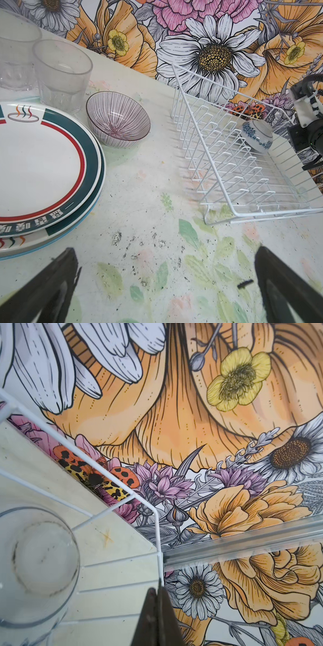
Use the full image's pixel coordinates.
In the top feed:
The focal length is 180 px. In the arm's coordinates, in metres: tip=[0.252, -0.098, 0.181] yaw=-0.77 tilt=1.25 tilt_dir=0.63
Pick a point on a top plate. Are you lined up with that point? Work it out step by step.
Top plate: at (8, 168)
Spot straight below the gripper: (97, 302)
Error right in the image ~ -0.140 m
Error up in the image ~ 0.115 m
Image right, in the arm's axes = (cos(yaw), sin(yaw)) = (cos(-0.77), sin(-0.77)) = (0.718, -0.696)
Image up, in the arm's axes = (-sin(yaw), cos(yaw)) = (0.696, 0.718)
Move = error right * image right + error up * image up = -0.140 * (0.718, -0.696) + 0.115 * (0.696, 0.718) = (-0.020, 0.180) m
Target = tip + move = (0.252, -0.098) + (-0.020, 0.180) = (0.232, 0.082) m
Length of the move = sqrt((-0.020)**2 + 0.180**2) = 0.181 m
Lined up (within 0.02 m)? 0.181 >= 0.02, so no
